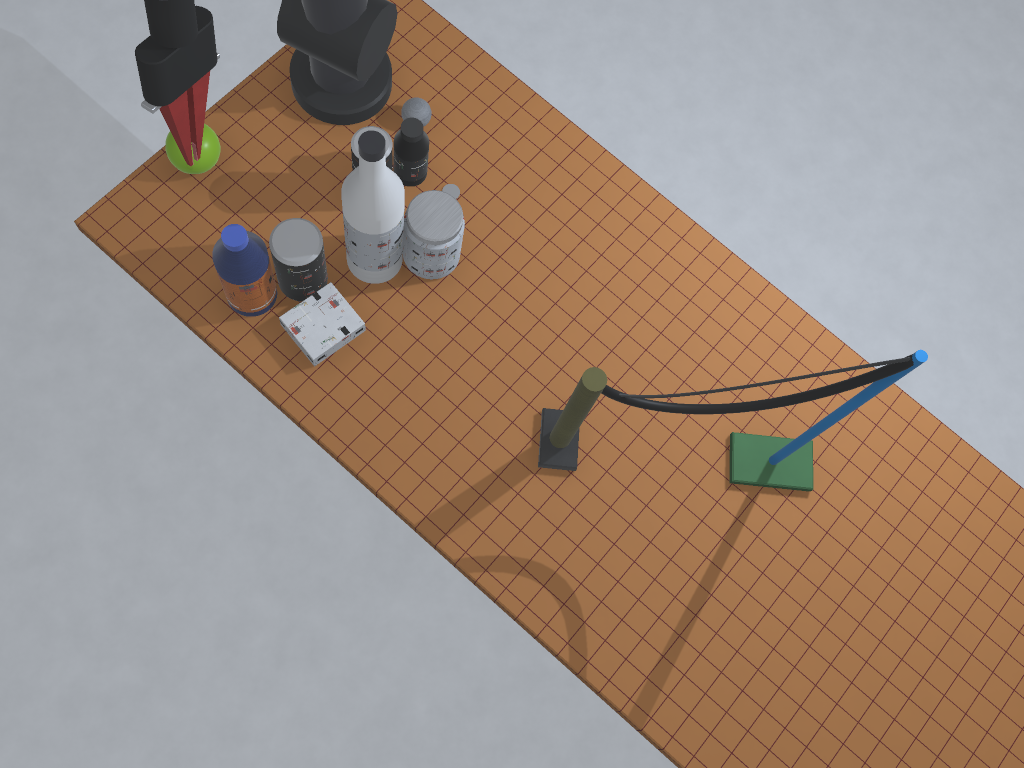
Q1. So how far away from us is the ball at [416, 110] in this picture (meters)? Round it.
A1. approximately 1.5 m

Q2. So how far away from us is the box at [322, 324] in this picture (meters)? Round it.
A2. approximately 1.4 m

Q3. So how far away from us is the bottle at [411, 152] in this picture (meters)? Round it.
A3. approximately 1.4 m

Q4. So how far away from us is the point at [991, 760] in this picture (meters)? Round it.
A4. approximately 1.3 m

